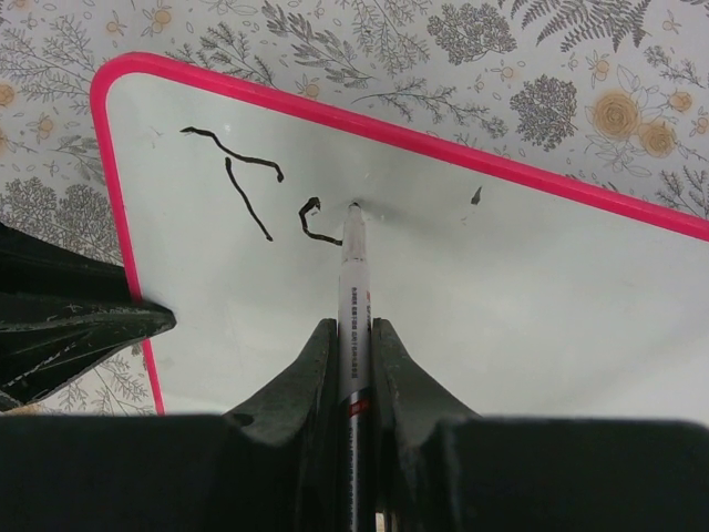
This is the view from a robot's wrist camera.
Not the pixel distance, the real one: how far is the spot at pixel (227,101) from the spot at pixel (298,33)?
(1) 26.7 cm
(2) 12.9 cm
=> 1
is the spot at pixel (530,172) more distant from the lens than the spot at pixel (256,186)
(1) Yes
(2) No
=> 2
At what distance from the camera does the spot at pixel (83,218) appear?
(1) 69.5 cm
(2) 22.2 cm
(3) 39.2 cm
(4) 123.2 cm
=> 3
Report the depth value at the spot at pixel (105,225).
(1) 18.2 cm
(2) 39.3 cm
(3) 26.7 cm
=> 2
What depth does the camera see the spot at pixel (227,101) at?
(1) 16.8 cm
(2) 8.1 cm
(3) 1.9 cm
(4) 3.9 cm
=> 1
How far is it from the spot at pixel (256,186) over to the spot at pixel (530,172)?
(1) 10.2 cm
(2) 17.9 cm
=> 1
How far is the spot at pixel (298,33) from where the picture was taken?
(1) 39.9 cm
(2) 62.5 cm
=> 1
I'd like the distance from the camera to the spot at pixel (521,320).
(1) 5.4 cm
(2) 41.1 cm
(3) 10.7 cm
(4) 20.9 cm
=> 4
